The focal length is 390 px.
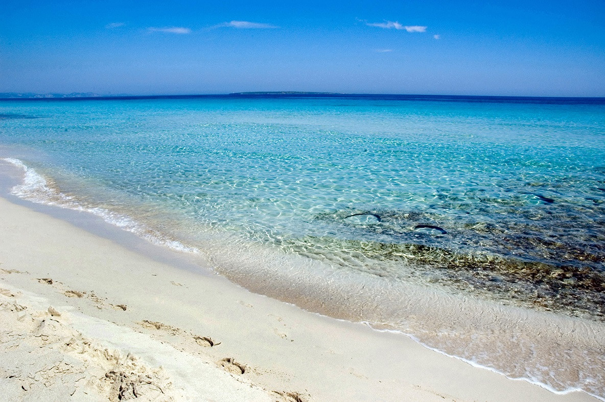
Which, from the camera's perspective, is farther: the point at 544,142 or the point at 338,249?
the point at 544,142

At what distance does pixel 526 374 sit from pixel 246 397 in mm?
2591

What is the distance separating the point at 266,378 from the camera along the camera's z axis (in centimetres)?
325

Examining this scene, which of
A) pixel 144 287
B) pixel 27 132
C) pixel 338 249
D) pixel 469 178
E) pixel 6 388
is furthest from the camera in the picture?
pixel 27 132

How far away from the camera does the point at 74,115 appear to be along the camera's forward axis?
3991 centimetres

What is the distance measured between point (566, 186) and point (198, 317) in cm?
1091

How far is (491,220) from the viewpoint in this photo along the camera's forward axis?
7.84 meters

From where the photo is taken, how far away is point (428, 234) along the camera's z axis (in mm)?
7145

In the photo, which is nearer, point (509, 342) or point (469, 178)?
point (509, 342)

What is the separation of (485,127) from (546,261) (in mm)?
24475

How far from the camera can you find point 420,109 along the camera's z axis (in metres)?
52.3

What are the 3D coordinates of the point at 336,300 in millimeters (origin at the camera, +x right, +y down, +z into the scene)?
(434, 1267, 4930)

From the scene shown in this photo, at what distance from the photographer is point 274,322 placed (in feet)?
14.1

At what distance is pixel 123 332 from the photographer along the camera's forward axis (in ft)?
11.9

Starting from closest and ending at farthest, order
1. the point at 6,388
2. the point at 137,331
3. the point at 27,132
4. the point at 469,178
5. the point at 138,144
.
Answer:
the point at 6,388 → the point at 137,331 → the point at 469,178 → the point at 138,144 → the point at 27,132

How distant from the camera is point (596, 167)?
13.7 metres

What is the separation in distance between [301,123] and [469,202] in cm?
2237

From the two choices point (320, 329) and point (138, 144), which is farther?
point (138, 144)

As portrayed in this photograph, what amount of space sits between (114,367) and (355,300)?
115 inches

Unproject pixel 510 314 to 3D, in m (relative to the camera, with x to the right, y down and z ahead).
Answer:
(2.48, 1.35, 4.60)

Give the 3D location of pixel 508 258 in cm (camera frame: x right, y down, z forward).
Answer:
(326, 92, 612)

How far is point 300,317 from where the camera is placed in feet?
14.7

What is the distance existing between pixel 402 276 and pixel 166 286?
3.25 m
